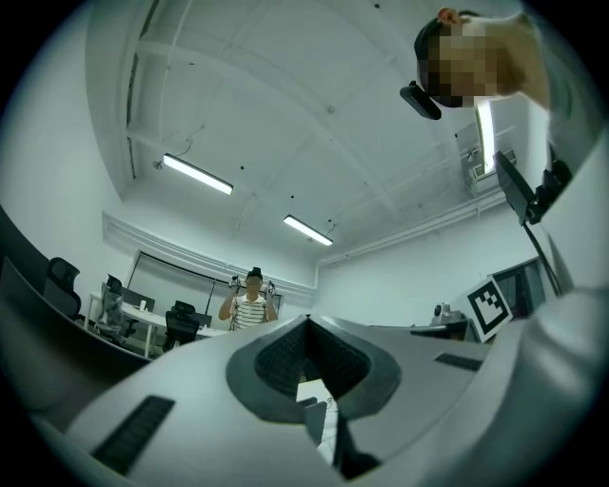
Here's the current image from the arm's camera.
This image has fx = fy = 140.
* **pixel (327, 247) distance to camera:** 416 centimeters
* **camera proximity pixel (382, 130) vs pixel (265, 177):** pixel (382, 130)
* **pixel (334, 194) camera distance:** 261 centimeters
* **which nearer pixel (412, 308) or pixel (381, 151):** pixel (381, 151)
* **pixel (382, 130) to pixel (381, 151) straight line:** 32 centimeters
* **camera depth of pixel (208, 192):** 261 centimeters
